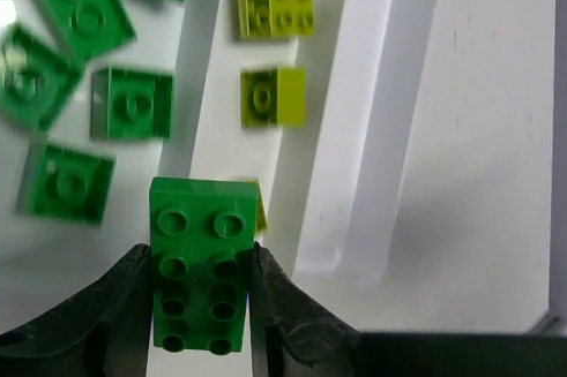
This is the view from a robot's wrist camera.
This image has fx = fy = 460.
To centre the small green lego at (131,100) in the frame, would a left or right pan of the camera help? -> left
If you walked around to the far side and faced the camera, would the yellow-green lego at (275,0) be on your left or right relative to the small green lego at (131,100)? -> left
